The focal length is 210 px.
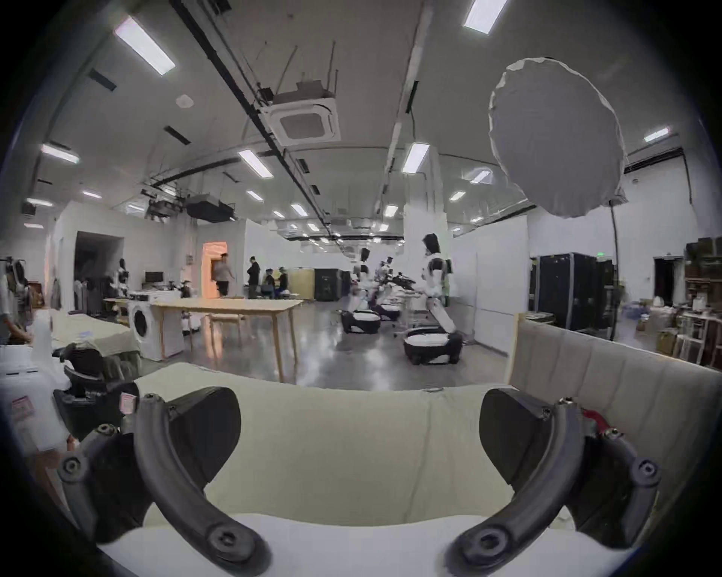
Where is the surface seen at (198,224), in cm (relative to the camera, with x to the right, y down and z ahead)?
(-619.4, -246.7, 634.3)

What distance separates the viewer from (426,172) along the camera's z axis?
219.61 inches

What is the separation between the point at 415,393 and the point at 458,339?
1.600 m

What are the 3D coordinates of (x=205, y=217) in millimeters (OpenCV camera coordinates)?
(-5148, -2374, 5606)

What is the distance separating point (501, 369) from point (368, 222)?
7910 millimetres

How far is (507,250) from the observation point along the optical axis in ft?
7.473

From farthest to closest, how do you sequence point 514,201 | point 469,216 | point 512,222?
point 469,216 > point 514,201 > point 512,222

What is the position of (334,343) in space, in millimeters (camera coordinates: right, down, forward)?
(-426, 858, 3276)

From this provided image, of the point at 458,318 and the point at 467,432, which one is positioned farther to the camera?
the point at 458,318

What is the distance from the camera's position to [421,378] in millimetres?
1979

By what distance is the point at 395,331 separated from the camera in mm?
3987

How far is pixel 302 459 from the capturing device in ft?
1.612

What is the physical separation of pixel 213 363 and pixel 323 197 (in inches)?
332.80

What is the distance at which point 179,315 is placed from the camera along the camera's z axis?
2151 mm

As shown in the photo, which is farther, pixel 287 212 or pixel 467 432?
pixel 287 212

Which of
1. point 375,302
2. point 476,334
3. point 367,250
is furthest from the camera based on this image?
point 375,302

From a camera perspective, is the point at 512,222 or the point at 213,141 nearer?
the point at 512,222

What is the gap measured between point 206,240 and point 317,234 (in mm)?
4422

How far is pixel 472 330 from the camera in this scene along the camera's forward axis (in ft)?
9.889

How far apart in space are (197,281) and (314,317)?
4.936 meters

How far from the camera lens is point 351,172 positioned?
707.5 cm

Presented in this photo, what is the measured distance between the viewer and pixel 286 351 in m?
2.788

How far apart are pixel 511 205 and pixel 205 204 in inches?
443.60
